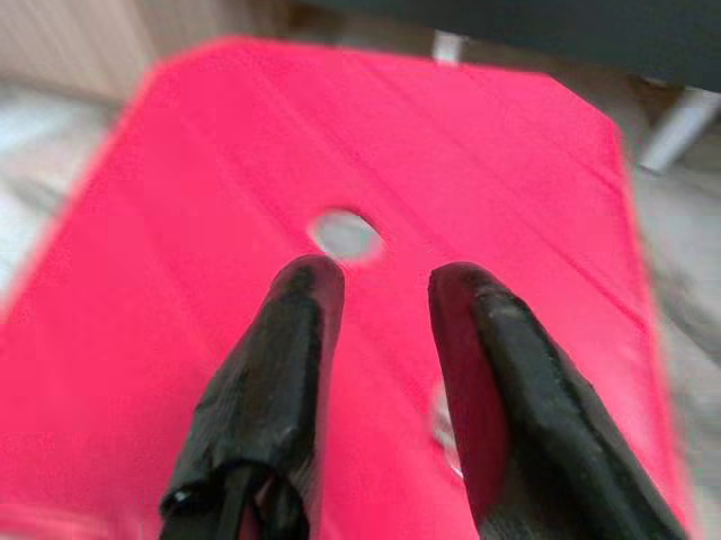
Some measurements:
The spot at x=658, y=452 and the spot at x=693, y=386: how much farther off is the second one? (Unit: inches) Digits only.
17.8

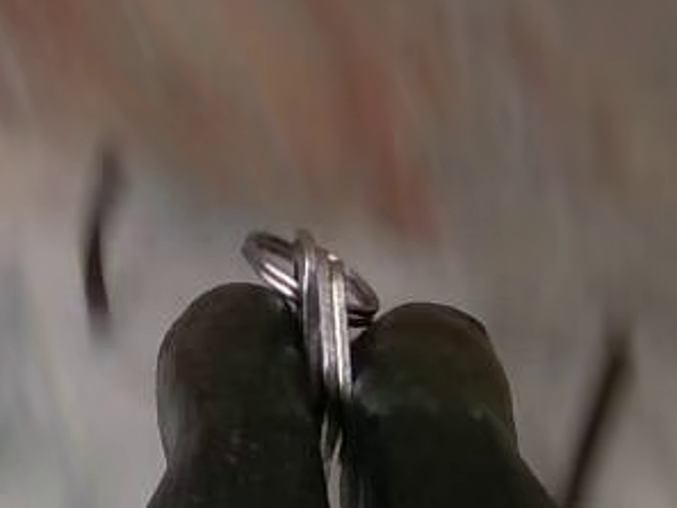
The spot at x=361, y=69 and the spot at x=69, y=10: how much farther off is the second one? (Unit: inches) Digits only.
3.4

